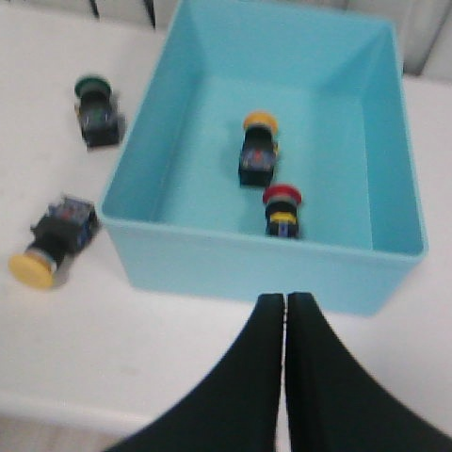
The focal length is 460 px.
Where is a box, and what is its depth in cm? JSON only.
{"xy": [320, 68], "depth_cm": 55.9}
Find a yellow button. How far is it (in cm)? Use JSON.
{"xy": [32, 270], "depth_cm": 36.6}
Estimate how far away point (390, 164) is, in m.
0.440
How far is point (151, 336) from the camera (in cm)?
37.4
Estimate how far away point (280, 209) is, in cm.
43.1
